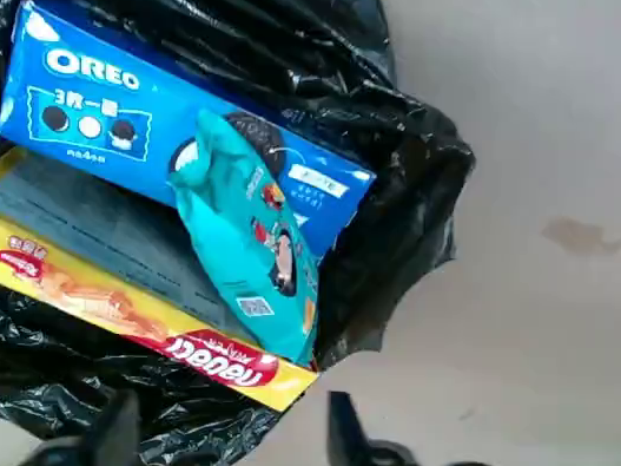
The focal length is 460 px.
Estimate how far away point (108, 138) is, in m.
0.210
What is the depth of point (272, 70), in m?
0.205
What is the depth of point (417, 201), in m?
0.253
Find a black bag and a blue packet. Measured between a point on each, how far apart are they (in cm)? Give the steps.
Black bag: at (294, 40), depth ≈ 20.4 cm
Blue packet: at (94, 100), depth ≈ 20.1 cm
Difference across the image ≈ 9.3 cm
Depth difference = 20.4 - 20.1 = 0.3 cm
Total distance = √(difference across the image² + depth difference²) = √(9.3² + 0.3²) = 9.3 cm
